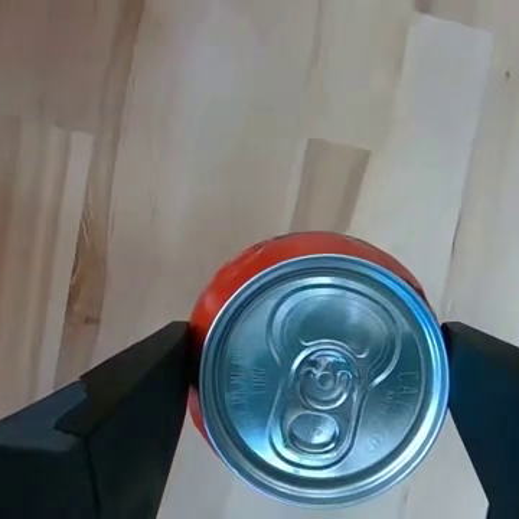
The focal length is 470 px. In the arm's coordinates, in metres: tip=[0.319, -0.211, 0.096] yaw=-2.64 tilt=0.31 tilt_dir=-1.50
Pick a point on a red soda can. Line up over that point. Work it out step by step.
Red soda can: pixel (320, 378)
Where the gripper would land: (323, 344)
Error right in the image ~ -0.003 m
Error up in the image ~ -0.003 m
Image right, in the arm's axes = (cos(yaw), sin(yaw)) = (cos(-2.64), sin(-2.64)) = (-0.877, -0.481)
Image up, in the arm's axes = (-sin(yaw), cos(yaw)) = (0.481, -0.877)
Move = error right * image right + error up * image up = -0.003 * (-0.877, -0.481) + (-0.003) * (0.481, -0.877) = (0.001, 0.004) m
New position = tip + move = (0.319, -0.211) + (0.001, 0.004) = (0.320, -0.207) m
Length of the move = sqrt(0.001**2 + 0.004**2) = 0.004 m
Already lined up (within 0.02 m)? 0.004 < 0.02, so yes
